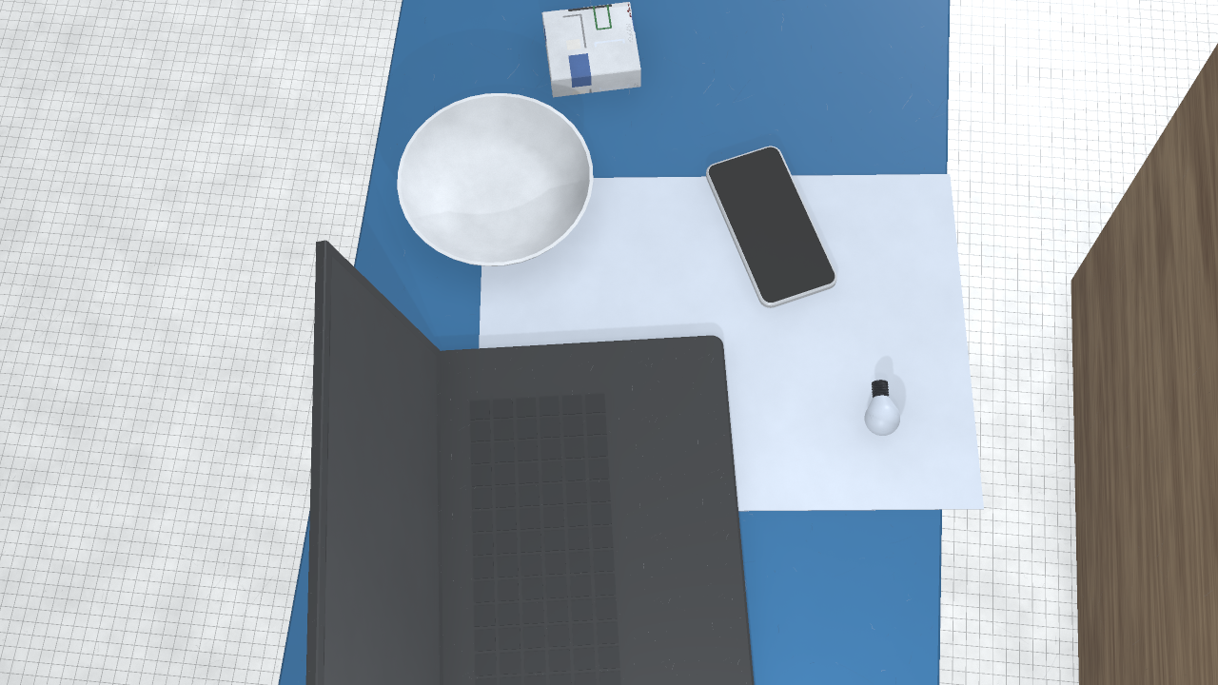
Can you tell how far the bowl seen at column 495, row 179 is from the camera? Round it.
Answer: Approximately 1.3 m.
Depth estimate for the laptop seen at column 518, row 507, please. Round it.
Answer: Approximately 1.2 m.
Guess how far pixel column 614, row 429 is from the lens. Round it.
Answer: Approximately 1.2 m.
Which sits closer to the camera, pixel column 893, row 77 or pixel column 521, row 640, in this frame?
Answer: Pixel column 521, row 640.
From the camera, how far is the bulb seen at column 881, row 411? Round it.
Answer: Approximately 1.2 m.
camera distance: pixel column 297, row 532 less than pixel column 484, row 645?
Answer: No.
